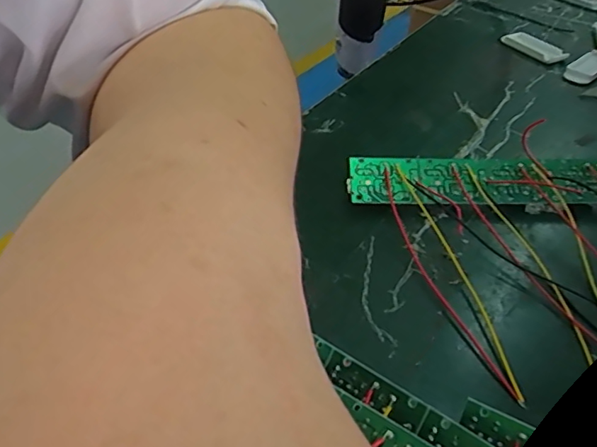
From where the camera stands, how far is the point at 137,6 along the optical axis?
0.772 ft

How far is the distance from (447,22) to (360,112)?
0.217 metres

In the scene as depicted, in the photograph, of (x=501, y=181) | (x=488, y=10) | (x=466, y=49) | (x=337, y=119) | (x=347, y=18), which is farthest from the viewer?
(x=347, y=18)

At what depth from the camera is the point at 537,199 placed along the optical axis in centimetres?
26.5

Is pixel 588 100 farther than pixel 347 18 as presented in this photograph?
No

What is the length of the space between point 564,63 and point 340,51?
0.418 m

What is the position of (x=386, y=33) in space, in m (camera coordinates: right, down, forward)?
(0.121, -0.262, 0.740)

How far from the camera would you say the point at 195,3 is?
0.854ft

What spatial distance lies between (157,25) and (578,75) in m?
0.310

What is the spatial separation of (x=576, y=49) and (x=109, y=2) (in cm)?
37.0

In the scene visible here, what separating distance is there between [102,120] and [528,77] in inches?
12.25

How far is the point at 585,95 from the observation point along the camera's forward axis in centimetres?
37.4

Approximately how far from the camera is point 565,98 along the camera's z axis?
1.222 ft

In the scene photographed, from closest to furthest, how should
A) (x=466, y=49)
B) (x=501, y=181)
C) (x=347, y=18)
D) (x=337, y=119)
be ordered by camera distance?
(x=501, y=181) → (x=337, y=119) → (x=466, y=49) → (x=347, y=18)

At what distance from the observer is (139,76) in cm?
22.5

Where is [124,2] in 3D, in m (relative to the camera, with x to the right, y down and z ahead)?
(-0.072, -0.092, 0.230)

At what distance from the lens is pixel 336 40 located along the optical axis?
76.5 cm

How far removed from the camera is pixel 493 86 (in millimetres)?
390

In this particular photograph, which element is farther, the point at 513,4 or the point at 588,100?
the point at 513,4

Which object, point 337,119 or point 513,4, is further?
point 513,4

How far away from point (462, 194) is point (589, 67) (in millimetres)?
218

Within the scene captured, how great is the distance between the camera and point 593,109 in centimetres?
36.1

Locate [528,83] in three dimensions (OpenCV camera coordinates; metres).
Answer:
(0.170, -0.104, 0.391)
